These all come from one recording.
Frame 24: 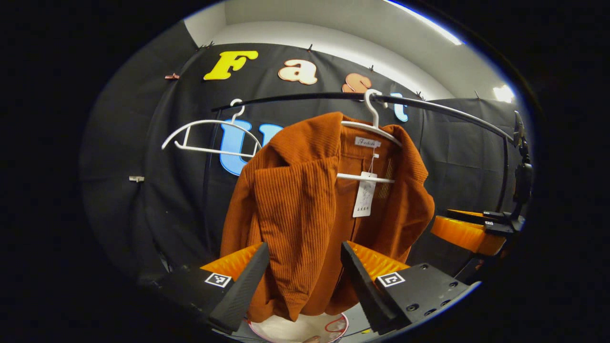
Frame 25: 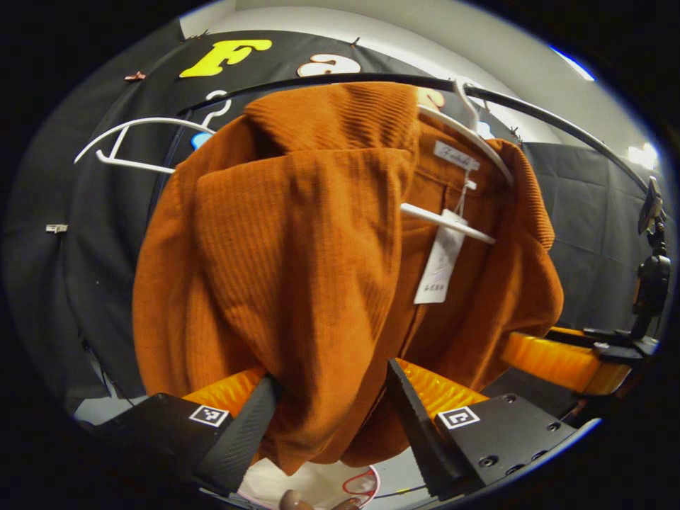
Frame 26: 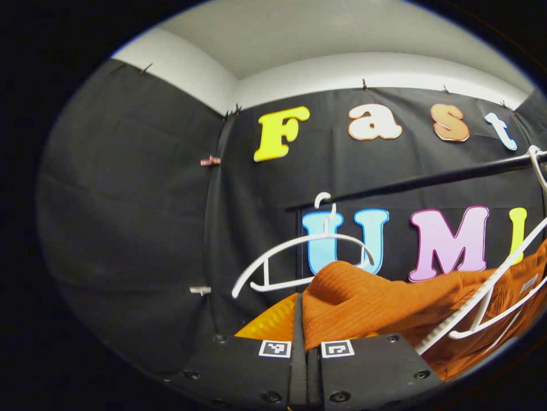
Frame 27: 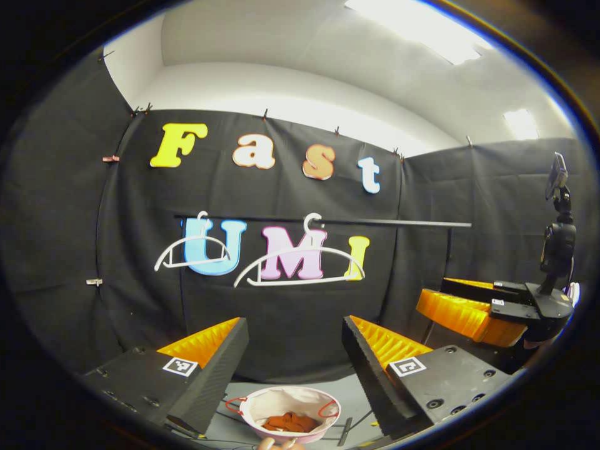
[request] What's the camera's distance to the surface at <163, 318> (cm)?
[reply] 77.9 cm
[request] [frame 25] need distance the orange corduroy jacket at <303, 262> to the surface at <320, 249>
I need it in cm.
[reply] 1.0 cm
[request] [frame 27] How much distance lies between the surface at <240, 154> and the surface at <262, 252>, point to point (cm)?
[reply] 62.2 cm
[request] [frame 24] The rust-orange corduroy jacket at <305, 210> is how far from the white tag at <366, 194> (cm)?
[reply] 13.8 cm
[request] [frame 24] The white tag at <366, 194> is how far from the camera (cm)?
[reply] 26.5 cm
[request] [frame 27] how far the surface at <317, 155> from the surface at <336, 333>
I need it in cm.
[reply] 126.0 cm
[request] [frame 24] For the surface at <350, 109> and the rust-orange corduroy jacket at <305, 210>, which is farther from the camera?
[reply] The surface at <350, 109>
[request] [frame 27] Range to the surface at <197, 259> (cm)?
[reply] 88.3 cm
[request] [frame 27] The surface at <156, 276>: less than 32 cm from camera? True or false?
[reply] False
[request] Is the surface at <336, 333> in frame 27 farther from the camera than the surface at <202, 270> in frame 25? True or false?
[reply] True
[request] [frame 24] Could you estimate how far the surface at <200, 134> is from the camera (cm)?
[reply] 65.0 cm
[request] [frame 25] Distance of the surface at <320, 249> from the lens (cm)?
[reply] 8.9 cm
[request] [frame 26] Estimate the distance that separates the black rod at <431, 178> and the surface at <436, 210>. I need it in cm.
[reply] 44.6 cm
